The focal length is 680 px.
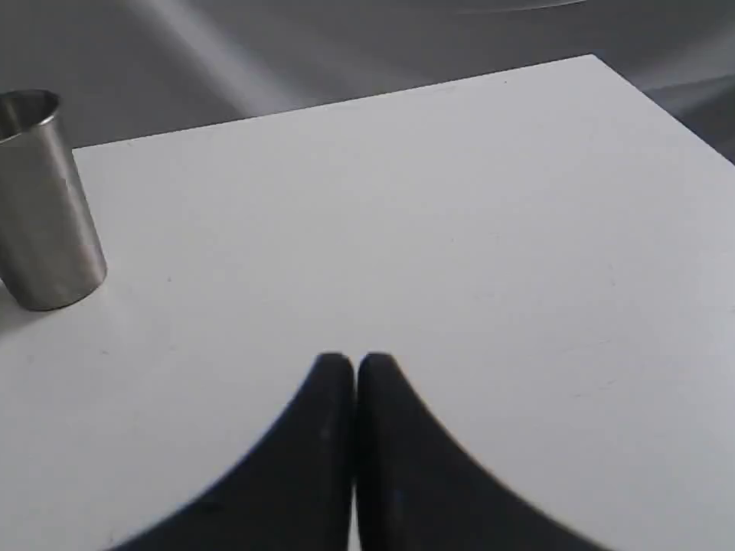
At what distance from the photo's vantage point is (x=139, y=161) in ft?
2.088

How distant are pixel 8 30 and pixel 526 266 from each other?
976 mm

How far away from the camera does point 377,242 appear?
47.8cm

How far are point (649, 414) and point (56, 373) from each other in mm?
323

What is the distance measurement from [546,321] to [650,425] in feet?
0.282

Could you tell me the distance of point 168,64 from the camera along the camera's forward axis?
3.772 ft

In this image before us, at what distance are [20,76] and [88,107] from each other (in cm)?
11.2

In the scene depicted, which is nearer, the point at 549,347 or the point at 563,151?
the point at 549,347

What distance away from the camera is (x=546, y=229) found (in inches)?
18.46

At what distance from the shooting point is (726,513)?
286mm

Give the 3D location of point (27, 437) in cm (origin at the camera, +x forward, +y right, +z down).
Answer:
(36.0, -17.9, 8.5)

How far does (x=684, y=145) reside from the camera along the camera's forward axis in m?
0.545

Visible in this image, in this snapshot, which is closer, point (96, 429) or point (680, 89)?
point (96, 429)

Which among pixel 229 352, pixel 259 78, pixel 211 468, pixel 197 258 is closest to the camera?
pixel 211 468

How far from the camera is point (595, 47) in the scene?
133.4 centimetres

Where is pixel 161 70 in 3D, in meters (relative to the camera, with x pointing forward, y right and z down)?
(1.150, -0.350, -0.349)

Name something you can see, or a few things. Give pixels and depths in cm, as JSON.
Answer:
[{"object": "cup", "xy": [15, 200], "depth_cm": 40.2}]

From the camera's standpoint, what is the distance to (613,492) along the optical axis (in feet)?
0.979
